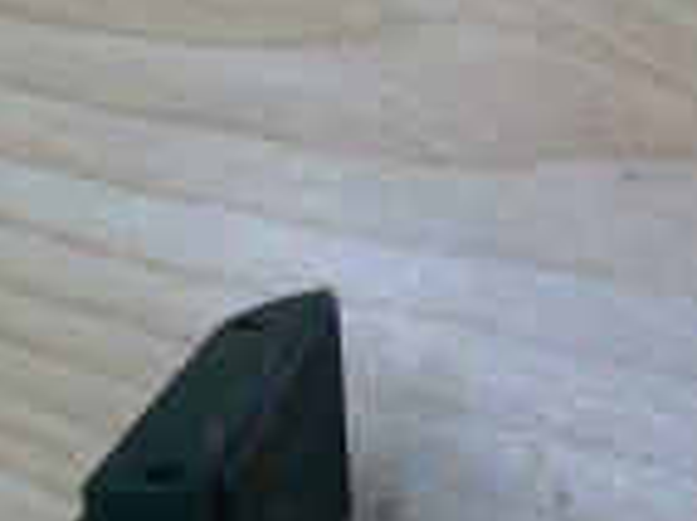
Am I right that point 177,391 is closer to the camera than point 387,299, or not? yes
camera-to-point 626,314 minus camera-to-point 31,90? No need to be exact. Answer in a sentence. Depth difference is -3cm.
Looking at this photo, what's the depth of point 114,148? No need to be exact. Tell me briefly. Looks like 14cm.
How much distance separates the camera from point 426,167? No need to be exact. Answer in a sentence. I'd estimate 13cm.
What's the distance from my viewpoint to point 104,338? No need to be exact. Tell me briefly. 12cm from the camera.
